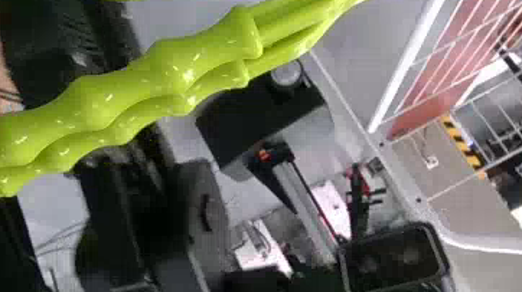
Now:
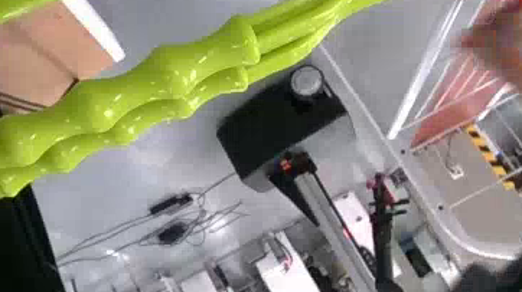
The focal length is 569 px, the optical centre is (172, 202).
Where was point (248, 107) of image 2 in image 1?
[226, 97]
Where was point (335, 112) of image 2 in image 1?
[314, 103]
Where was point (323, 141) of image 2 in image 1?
[302, 131]
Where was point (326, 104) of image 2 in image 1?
[305, 94]
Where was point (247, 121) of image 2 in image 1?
[226, 112]
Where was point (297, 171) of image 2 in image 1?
[276, 161]
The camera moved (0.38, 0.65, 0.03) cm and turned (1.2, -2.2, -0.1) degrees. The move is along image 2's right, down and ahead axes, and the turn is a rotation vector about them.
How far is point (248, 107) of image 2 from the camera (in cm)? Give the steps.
Match in image 1: (226, 97)
Lens distortion: small
Without the rotation = (226, 97) rotated by (-1.2, 2.2, 0.1) degrees = (248, 109)
Parallax in y = 109 − 107 = 2 px, too small to triangulate
Depth ≈ 263.8 cm
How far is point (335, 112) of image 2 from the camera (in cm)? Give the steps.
Match in image 1: (314, 103)
Lens distortion: small
Without the rotation = (314, 103) rotated by (-1.2, 2.2, 0.1) degrees = (337, 115)
Parallax in y = 115 − 112 = 3 px, too small to triangulate
Depth ≈ 245.1 cm
